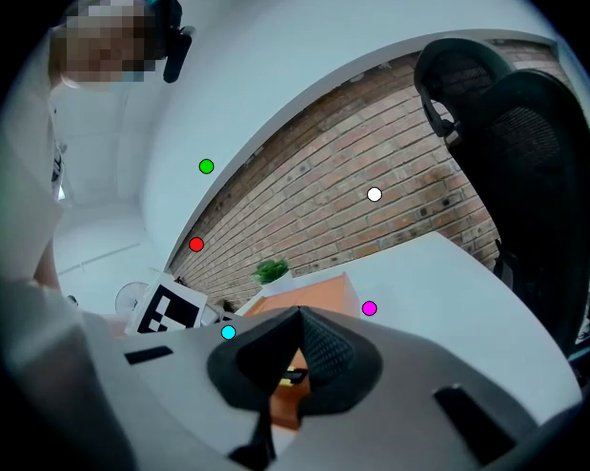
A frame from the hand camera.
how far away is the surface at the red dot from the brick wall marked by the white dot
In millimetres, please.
1697
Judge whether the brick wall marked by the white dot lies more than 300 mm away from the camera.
Yes.
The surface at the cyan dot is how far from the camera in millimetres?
50
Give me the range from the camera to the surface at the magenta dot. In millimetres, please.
264
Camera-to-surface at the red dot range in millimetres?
1419
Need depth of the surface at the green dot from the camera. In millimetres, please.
808
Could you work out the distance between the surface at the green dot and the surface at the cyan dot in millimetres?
1057
